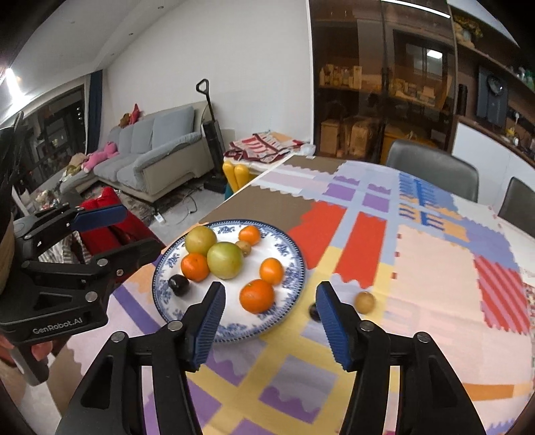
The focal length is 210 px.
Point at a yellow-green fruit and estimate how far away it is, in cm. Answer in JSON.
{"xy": [225, 257], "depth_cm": 25.4}
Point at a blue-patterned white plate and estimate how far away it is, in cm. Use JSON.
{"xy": [238, 324], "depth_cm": 21.5}
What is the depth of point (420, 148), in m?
0.495
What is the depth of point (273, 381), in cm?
17.1
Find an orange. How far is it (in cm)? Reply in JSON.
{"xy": [257, 296], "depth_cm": 21.7}
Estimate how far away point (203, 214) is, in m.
1.698
